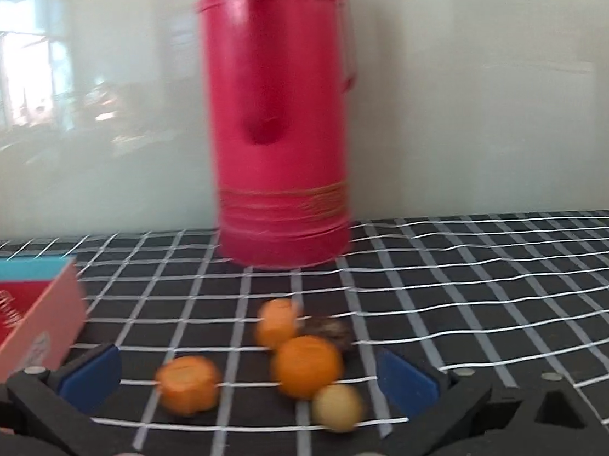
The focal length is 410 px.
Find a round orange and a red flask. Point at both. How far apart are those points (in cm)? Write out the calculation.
Round orange: pixel (278, 315), depth: about 27.7 cm
Red flask: pixel (268, 6), depth: about 29.9 cm
Difference in the image plane: about 24.9 cm
Depth difference = 29.9 - 27.7 = 2.2 cm
Straight-line distance = sqrt(difference in the image plane^2 + depth difference^2) = sqrt(24.9^2 + 2.2^2) = 25.0 cm
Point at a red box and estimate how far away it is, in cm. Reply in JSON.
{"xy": [31, 320], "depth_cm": 23.0}
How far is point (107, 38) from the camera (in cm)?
45.6
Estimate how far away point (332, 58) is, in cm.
34.2
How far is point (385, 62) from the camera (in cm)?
44.9
